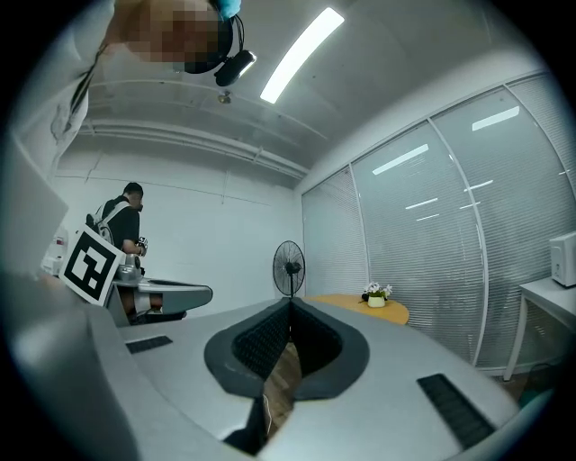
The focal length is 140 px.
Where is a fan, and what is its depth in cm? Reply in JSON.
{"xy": [289, 266], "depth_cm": 190.1}
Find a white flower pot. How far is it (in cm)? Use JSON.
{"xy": [374, 302], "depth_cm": 84.4}
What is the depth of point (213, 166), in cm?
203.1
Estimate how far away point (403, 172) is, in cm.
109.9
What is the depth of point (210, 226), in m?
1.810
